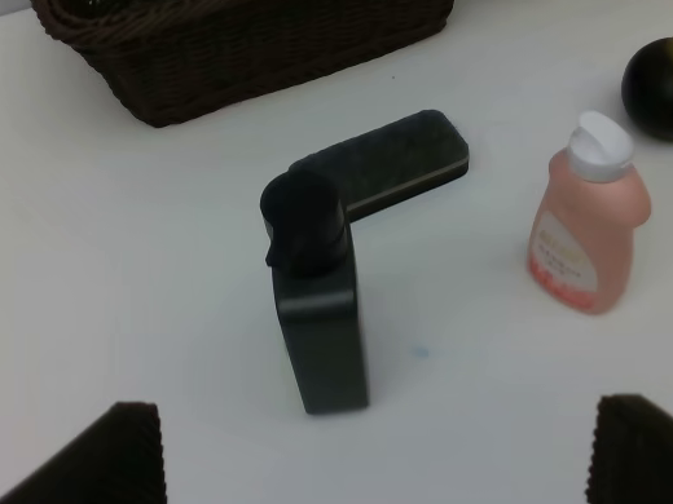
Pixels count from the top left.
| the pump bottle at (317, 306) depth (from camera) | 27 cm |
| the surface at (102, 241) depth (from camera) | 45 cm |
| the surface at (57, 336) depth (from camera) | 41 cm |
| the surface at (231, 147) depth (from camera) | 49 cm |
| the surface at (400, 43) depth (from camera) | 53 cm |
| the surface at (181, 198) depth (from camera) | 47 cm |
